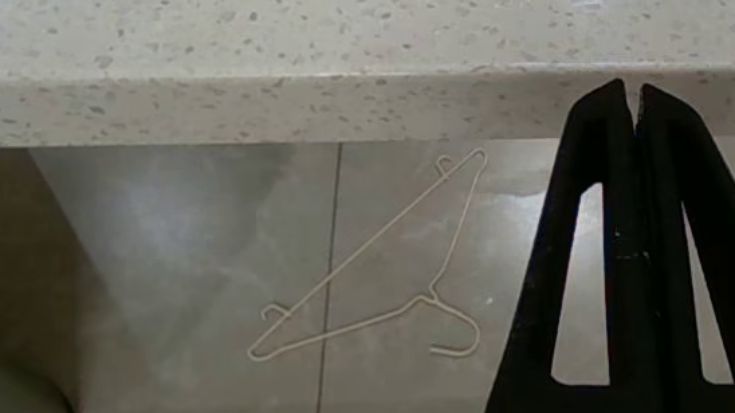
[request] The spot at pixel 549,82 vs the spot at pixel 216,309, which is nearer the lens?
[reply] the spot at pixel 549,82
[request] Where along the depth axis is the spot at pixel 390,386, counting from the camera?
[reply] about 115cm
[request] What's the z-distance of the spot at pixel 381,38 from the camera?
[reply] about 29cm
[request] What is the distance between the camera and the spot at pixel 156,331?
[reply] about 124cm
